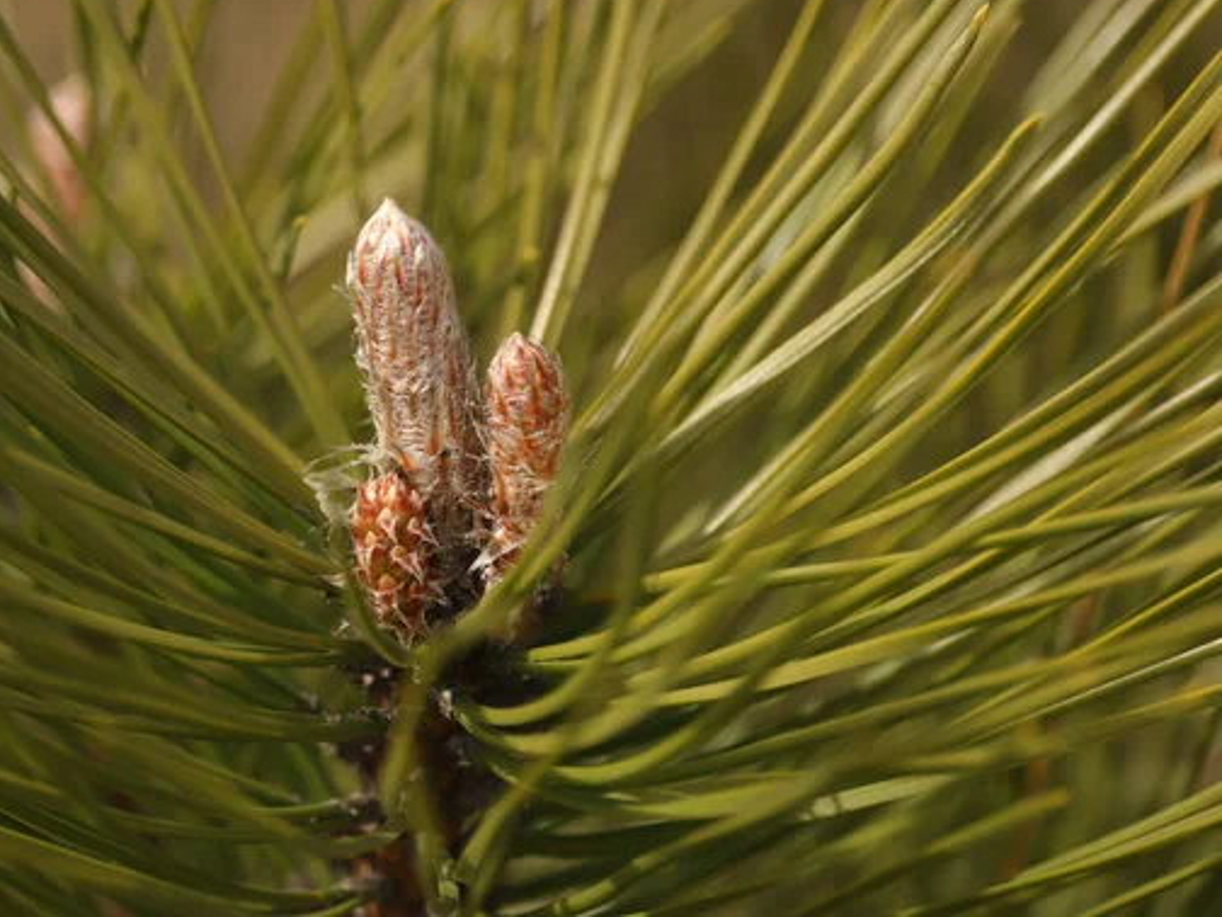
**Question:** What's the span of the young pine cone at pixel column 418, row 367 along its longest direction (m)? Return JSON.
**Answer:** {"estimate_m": 0.030}

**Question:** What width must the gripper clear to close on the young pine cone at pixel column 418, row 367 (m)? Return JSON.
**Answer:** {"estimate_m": 0.009}

